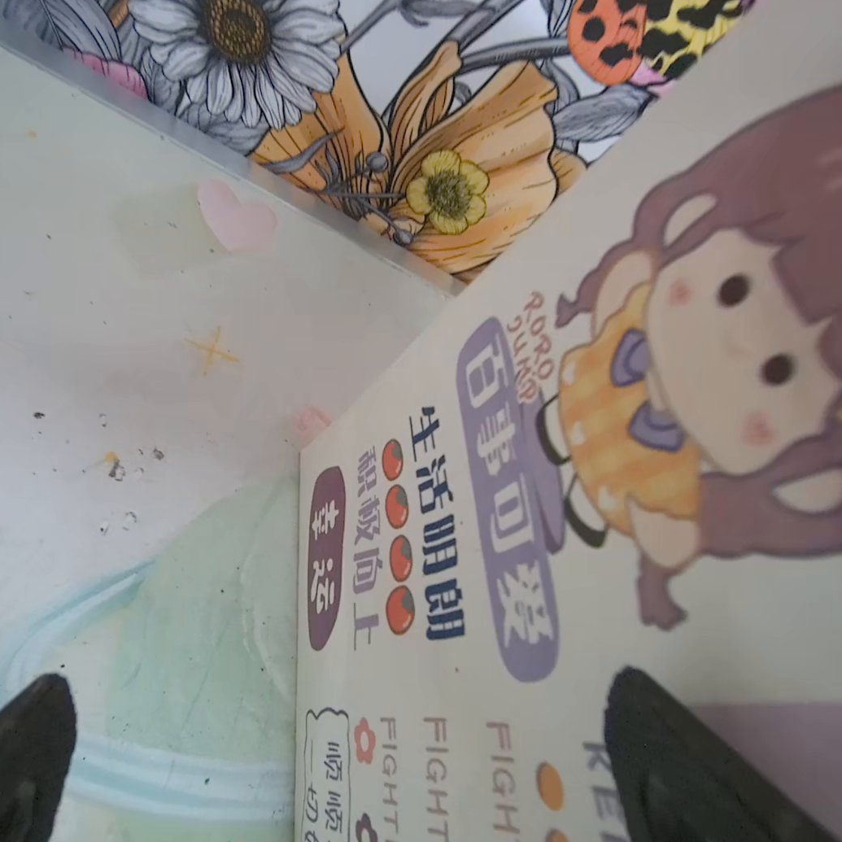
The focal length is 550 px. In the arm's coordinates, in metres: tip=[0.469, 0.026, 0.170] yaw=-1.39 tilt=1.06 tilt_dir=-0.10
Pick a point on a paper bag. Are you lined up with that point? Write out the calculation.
Paper bag: pixel (767, 447)
Spot straight below the gripper: (158, 729)
Offset right in the image ≈ 0.059 m
Offset up in the image ≈ 0.037 m
Image right, in the arm's axes = (cos(yaw), sin(yaw)) = (cos(-1.39), sin(-1.39)) = (0.180, -0.984)
Image up, in the arm's axes = (-sin(yaw), cos(yaw)) = (0.984, 0.180)
Move = offset right × image right + offset up × image up = 0.059 × (0.180, -0.984) + 0.037 × (0.984, 0.180) = (0.047, -0.051) m
Target = tip + move = (0.469, 0.026) + (0.047, -0.051) = (0.516, -0.025) m
Distance to move = √(0.047² + (-0.051)²) = 0.069 m
Lined up (within 0.02 m)? 0.069 ≥ 0.02, so no
